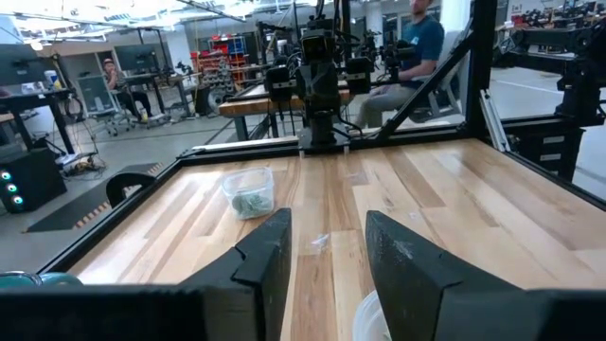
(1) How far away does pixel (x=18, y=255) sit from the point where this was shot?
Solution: I'd estimate 2093 mm.
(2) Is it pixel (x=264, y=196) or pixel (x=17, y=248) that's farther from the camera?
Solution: pixel (x=17, y=248)
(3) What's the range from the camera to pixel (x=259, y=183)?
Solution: That's 557 mm.
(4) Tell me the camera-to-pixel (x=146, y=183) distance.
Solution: Around 655 mm.
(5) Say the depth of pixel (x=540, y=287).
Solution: Roughly 301 mm from the viewpoint.
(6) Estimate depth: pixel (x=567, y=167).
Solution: It's 728 mm away.
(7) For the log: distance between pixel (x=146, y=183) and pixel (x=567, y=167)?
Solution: About 975 mm, straight-line.
